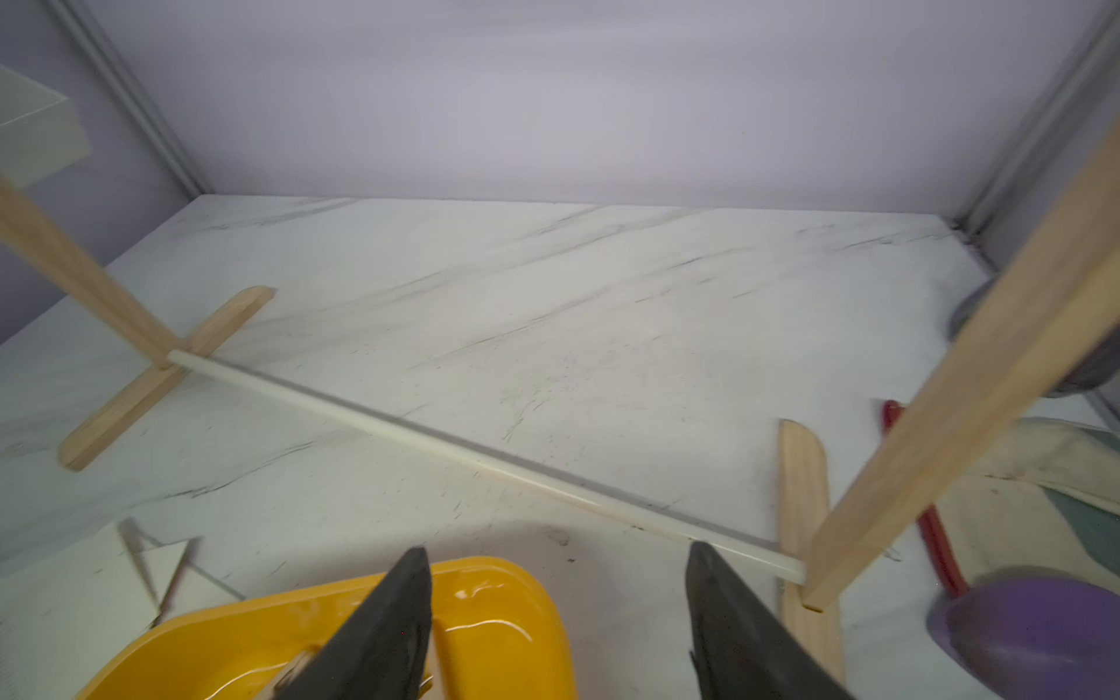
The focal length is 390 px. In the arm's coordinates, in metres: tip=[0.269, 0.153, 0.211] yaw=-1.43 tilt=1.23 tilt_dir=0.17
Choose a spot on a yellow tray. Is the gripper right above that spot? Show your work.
Yellow tray: pixel (503, 606)
Where the gripper would land: (582, 673)
Offset right in the image ≈ -0.046 m
Offset up in the image ≈ 0.028 m
Image right, in the arm's axes = (cos(yaw), sin(yaw)) = (cos(-1.43), sin(-1.43)) = (0.140, -0.990)
Image up, in the arm's axes = (-sin(yaw), cos(yaw)) = (0.990, 0.140)
Move = offset right · image right + offset up · image up = -0.046 · (0.140, -0.990) + 0.028 · (0.990, 0.140) = (0.021, 0.049) m
New position = tip + move = (0.269, 0.153) + (0.021, 0.049) = (0.290, 0.202) m
Distance to move = √(0.021² + 0.049²) = 0.053 m
Lined up (within 0.02 m)? 0.053 ≥ 0.02, so no
